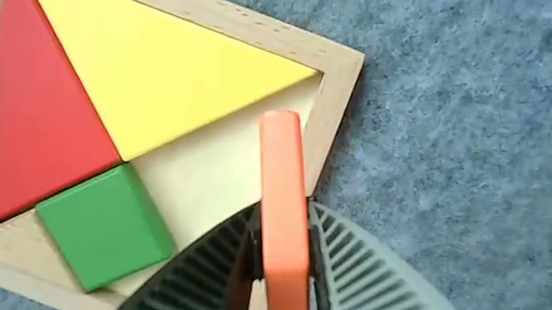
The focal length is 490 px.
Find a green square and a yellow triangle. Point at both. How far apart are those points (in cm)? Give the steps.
Green square: at (105, 223), depth ≈ 16.4 cm
Yellow triangle: at (159, 64), depth ≈ 15.1 cm
Difference in the image plane ≈ 5.6 cm
Depth difference = 16.4 - 15.1 = 1.3 cm
Straight-line distance = √(difference in the image plane² + depth difference²) = √(5.6² + 1.3²) = 5.7 cm
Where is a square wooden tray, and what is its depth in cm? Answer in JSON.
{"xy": [340, 91], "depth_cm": 14.8}
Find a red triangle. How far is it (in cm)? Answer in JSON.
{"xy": [28, 112], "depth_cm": 15.9}
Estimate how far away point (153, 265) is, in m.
0.174
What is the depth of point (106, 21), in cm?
14.9
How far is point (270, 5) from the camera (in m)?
0.153
